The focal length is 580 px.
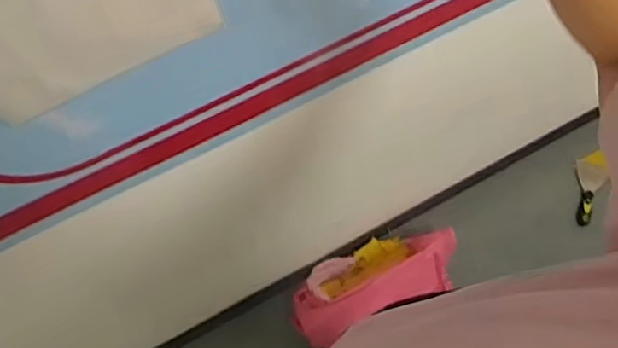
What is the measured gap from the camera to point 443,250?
1.403 metres

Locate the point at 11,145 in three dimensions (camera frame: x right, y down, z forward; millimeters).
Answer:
(-283, -27, 561)

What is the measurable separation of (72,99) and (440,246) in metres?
1.048

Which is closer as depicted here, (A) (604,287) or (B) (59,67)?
(A) (604,287)

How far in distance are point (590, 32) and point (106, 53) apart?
15.32 inches

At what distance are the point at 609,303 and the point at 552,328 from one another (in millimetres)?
32

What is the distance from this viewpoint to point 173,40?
54.4cm

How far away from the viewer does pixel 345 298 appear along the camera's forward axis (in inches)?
55.38

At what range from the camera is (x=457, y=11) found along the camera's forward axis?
788 mm

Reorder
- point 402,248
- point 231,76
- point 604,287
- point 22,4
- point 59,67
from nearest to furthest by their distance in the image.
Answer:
point 604,287 < point 22,4 < point 59,67 < point 231,76 < point 402,248

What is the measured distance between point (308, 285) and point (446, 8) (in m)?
0.838

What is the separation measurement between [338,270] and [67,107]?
1041 millimetres

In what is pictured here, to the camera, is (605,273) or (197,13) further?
(197,13)

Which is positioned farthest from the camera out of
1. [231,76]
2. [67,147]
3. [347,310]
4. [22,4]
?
[347,310]

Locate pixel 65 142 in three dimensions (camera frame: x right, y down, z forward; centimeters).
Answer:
(-24.7, -3.2, 59.6)

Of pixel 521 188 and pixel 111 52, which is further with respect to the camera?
pixel 521 188

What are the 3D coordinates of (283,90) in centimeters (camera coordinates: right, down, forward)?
(-3.4, -11.3, 78.7)

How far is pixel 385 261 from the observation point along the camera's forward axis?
1.540m

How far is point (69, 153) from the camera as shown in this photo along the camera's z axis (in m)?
0.616

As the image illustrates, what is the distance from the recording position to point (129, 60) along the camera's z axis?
1.771 ft

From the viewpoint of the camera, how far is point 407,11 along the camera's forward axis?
0.785 meters

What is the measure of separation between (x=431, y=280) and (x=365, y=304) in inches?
6.63

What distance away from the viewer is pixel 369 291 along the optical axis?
1402mm
